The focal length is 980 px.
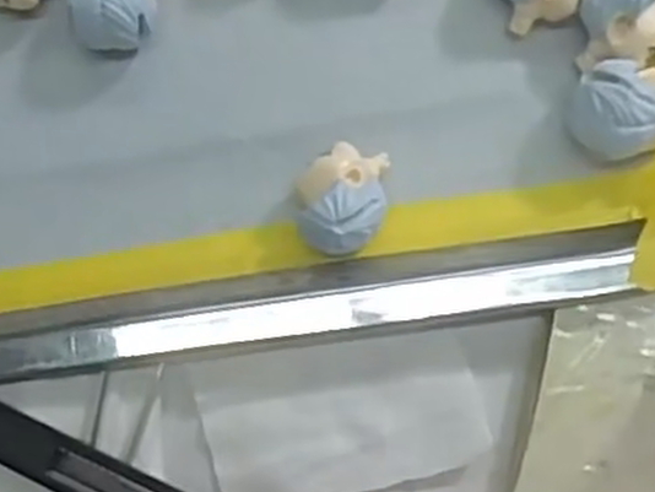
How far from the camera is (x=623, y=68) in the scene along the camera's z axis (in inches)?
10.09

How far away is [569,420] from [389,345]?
0.049 meters

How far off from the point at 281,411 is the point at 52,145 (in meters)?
0.100

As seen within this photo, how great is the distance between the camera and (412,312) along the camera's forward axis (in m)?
0.255

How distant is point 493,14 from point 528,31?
0.010 meters

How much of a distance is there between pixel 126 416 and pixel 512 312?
10.6cm

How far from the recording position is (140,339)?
0.831 feet

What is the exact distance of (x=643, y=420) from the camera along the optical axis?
260 millimetres

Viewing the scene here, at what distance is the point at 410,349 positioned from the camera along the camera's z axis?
0.887ft

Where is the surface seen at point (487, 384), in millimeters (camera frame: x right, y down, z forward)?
(42, 37, 270)

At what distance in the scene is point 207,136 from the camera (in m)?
0.274

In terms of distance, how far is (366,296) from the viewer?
0.256 m

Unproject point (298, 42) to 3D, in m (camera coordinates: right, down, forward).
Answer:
(-0.008, -0.056, 0.274)

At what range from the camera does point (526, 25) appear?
10.61 inches

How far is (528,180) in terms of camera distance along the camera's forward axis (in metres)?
0.276

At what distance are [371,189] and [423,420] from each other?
0.065 meters

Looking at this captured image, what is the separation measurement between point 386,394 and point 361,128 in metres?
0.073

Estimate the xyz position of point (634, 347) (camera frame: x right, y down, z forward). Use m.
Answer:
(0.076, 0.026, 0.261)
